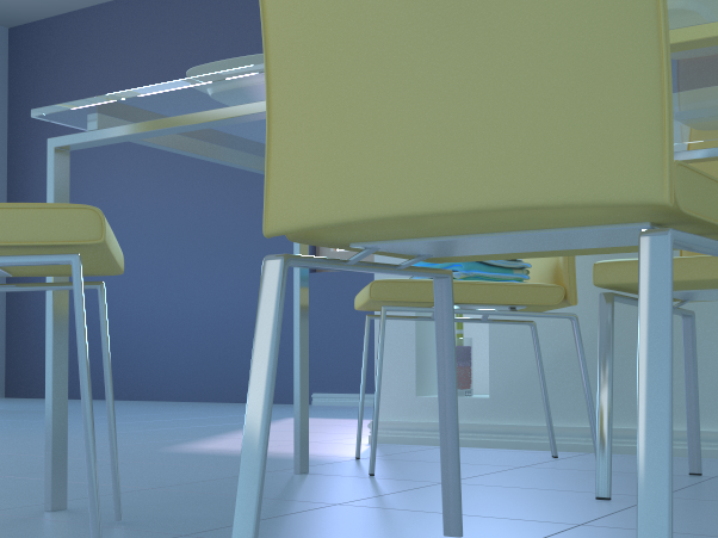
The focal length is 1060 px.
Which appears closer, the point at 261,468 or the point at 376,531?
the point at 261,468

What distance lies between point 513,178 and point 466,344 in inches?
78.6

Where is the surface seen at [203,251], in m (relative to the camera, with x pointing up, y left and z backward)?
(0.10, 0.91, -6.15)

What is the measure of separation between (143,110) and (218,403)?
4467 mm

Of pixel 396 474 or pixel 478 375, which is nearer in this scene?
pixel 396 474

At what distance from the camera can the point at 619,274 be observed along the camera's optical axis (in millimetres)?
1666

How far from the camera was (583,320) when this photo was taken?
2599mm

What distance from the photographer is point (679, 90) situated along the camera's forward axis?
1.43 metres

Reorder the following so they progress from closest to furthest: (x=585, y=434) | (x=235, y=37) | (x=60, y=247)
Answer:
(x=60, y=247) → (x=585, y=434) → (x=235, y=37)

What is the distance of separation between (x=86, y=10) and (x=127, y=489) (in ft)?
18.3

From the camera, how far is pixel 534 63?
0.82 m

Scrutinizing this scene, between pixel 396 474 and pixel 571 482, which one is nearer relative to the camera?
pixel 571 482

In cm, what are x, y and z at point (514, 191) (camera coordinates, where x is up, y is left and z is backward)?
(6, -12, -82)

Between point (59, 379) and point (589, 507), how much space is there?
814 millimetres

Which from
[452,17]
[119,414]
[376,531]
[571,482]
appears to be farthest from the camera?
[119,414]

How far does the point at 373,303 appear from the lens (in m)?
2.14

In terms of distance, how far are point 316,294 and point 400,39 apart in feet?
15.9

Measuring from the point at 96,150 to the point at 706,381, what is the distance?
5007 millimetres

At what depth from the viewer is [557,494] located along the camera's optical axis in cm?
174

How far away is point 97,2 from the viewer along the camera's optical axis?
6.73m

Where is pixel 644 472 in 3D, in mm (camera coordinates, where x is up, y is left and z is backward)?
(-143, -201, -742)

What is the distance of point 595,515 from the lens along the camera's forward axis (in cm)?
149

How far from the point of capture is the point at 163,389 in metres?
6.24
